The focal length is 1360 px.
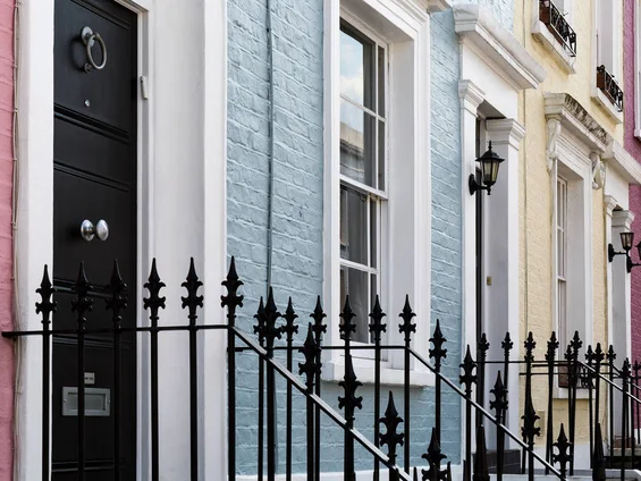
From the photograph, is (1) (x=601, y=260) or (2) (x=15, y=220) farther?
(1) (x=601, y=260)

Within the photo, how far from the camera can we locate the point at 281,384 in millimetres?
6577

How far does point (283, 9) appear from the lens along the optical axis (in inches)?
267

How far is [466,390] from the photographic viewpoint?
6.79 m

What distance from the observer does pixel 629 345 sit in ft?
50.6

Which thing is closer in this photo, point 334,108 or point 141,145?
point 141,145

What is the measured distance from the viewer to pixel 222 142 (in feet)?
19.8

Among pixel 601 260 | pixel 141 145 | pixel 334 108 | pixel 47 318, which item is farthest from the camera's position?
pixel 601 260

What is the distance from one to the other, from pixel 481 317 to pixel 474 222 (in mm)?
1093

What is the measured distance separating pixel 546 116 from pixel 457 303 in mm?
3383

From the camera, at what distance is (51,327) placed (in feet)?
16.0

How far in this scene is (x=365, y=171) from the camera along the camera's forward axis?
8.06 m

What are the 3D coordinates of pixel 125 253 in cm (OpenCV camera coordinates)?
(-81, 5, 565)

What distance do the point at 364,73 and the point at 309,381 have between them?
3815 millimetres

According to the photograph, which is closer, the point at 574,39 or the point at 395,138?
the point at 395,138

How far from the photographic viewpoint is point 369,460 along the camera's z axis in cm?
759

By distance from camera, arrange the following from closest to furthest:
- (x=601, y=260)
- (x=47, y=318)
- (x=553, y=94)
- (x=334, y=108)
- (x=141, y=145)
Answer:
(x=47, y=318)
(x=141, y=145)
(x=334, y=108)
(x=553, y=94)
(x=601, y=260)

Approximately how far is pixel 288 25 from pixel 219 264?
1.52 meters

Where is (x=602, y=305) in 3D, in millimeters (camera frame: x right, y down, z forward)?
(2937, 678, 14193)

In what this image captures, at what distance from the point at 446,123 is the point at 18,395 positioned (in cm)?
502

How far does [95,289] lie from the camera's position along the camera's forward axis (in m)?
5.37

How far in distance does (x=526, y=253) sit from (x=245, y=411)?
17.7 ft

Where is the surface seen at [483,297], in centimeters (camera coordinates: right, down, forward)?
(125, 44, 1044)
